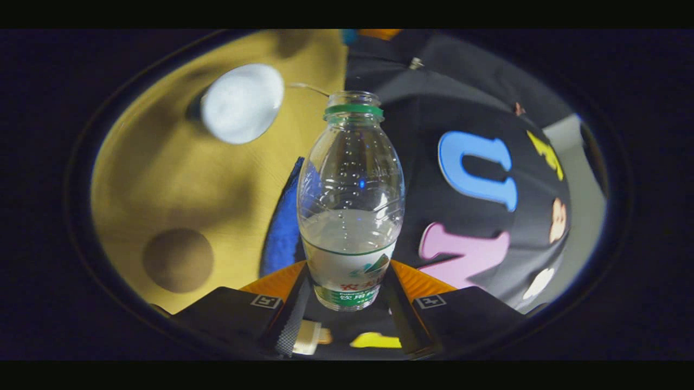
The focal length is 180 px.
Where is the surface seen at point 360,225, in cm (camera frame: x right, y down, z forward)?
(0.9, 0.7, 9.2)

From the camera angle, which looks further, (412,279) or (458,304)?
(412,279)

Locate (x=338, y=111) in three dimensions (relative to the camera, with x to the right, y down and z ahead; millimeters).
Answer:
(-3, -61, 82)

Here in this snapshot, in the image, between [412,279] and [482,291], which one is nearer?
[482,291]

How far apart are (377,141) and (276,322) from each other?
115 millimetres

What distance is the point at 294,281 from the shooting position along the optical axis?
0.110 m

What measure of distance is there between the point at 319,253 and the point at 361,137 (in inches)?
3.09

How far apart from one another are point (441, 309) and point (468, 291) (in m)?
0.026

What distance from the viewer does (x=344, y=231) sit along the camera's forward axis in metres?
0.093

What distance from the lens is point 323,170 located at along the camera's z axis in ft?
0.289

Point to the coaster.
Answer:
[178,260]

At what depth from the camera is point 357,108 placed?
0.080 meters

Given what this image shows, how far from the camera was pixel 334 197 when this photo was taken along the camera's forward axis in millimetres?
88

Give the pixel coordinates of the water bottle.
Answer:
[349,206]

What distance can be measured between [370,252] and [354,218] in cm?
2.6

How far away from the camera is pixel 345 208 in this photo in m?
0.089

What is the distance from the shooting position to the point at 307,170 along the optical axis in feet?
0.307

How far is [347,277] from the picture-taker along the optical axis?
107 mm
